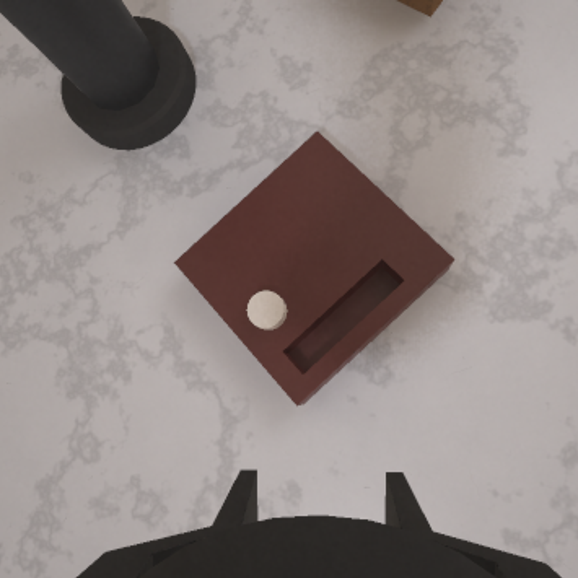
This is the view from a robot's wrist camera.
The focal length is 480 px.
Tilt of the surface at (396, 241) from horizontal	0 deg
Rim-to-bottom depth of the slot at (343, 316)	2 centimeters
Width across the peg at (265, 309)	2 centimeters
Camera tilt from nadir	15 deg
